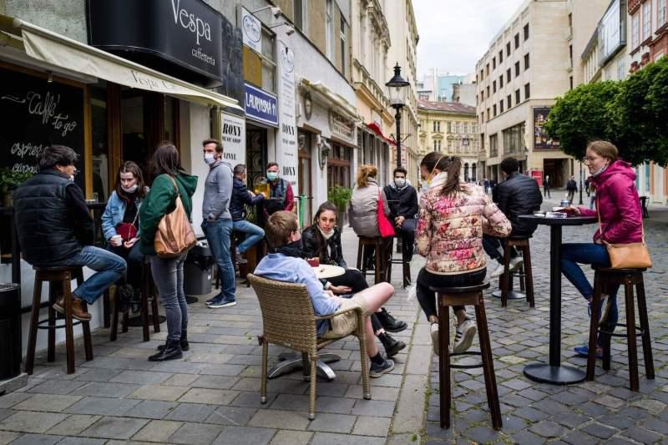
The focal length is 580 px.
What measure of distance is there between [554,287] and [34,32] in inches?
172

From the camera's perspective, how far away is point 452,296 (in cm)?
384

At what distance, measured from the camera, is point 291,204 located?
9.49 meters

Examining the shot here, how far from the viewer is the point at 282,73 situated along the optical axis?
476 inches

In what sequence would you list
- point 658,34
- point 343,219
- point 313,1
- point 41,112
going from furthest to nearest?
point 658,34
point 343,219
point 313,1
point 41,112

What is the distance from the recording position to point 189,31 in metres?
7.45

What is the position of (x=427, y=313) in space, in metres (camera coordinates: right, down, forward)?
(0.71, 0.69, 4.42)

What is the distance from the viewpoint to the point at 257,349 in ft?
17.6

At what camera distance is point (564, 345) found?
5457 mm

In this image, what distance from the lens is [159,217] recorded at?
16.2ft

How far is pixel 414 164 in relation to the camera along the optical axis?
2276 inches

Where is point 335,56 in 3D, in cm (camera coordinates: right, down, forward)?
(4, -516, 1814)

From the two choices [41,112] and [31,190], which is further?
[41,112]

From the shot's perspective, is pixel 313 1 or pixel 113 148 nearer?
pixel 113 148

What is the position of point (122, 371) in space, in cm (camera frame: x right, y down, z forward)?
(-172, 122, 476)

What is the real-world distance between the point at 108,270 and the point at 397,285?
183 inches

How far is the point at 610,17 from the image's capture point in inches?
1537

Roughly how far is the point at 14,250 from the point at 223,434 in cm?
256

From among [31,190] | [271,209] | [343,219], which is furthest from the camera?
[343,219]

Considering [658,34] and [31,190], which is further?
[658,34]

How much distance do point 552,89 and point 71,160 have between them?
61300 mm

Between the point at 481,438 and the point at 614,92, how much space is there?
2512 centimetres

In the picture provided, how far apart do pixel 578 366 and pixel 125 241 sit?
4.35 meters
